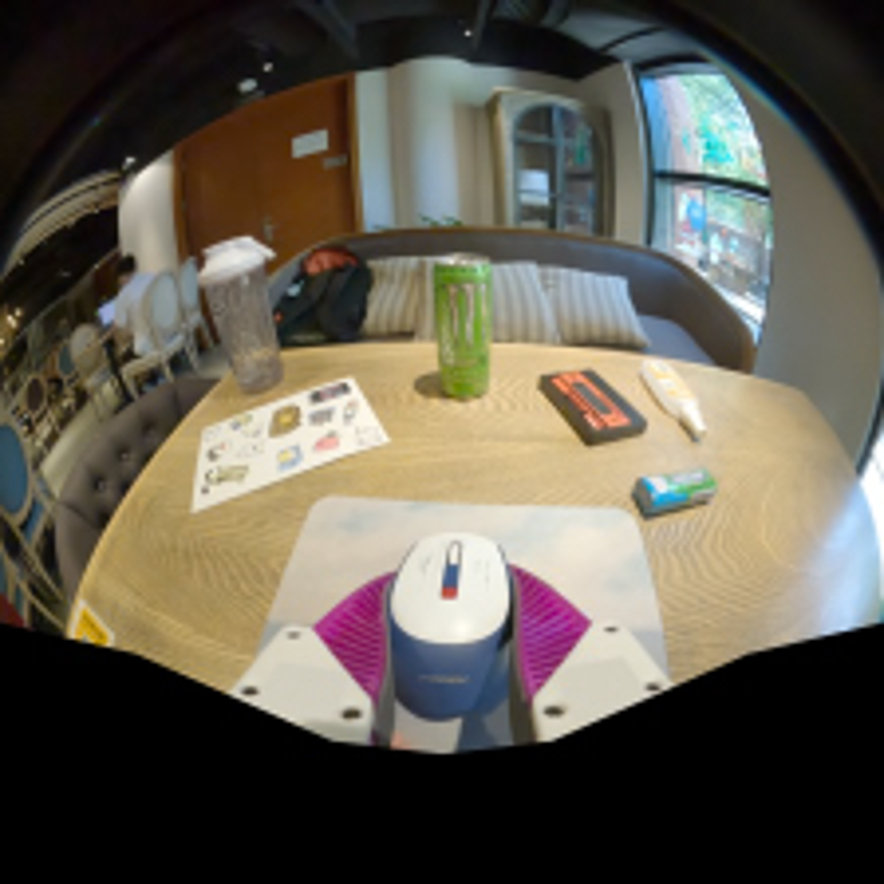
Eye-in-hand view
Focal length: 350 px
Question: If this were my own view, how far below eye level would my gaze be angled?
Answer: 40 degrees

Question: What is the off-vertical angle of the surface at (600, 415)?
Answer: 89 degrees

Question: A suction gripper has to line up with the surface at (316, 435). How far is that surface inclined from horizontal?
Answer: 1 degree

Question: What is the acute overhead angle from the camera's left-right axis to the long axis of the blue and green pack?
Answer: 3 degrees

